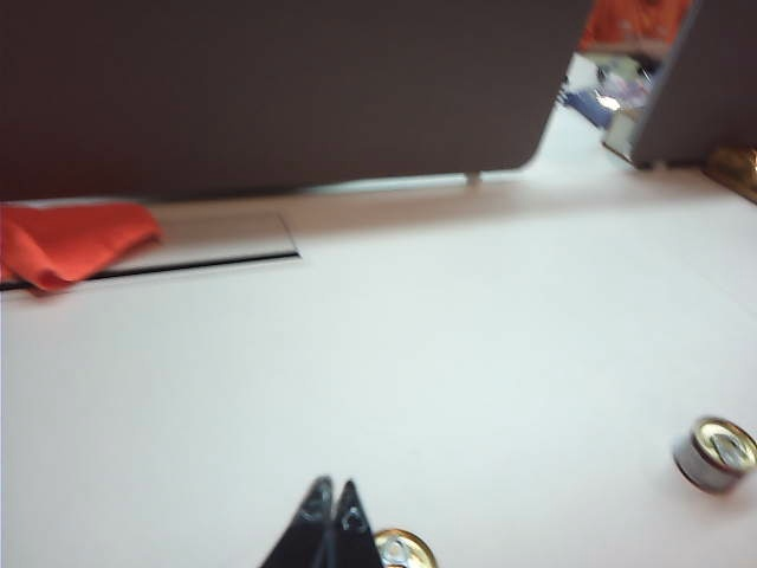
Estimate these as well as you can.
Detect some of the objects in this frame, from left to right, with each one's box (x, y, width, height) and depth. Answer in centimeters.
- red cloth: [0, 204, 161, 86], 54.9 cm
- small metal can: [673, 417, 84, 76], 44.0 cm

